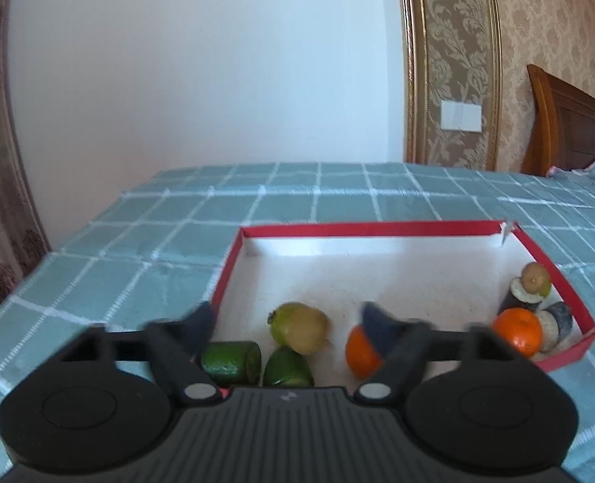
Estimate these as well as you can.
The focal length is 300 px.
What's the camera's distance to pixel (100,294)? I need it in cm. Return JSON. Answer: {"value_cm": 26.6}
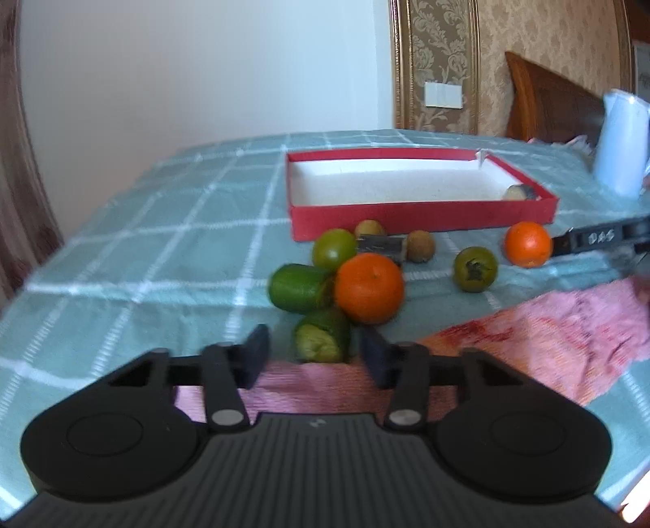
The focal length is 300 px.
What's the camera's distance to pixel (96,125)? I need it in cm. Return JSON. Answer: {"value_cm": 69.1}
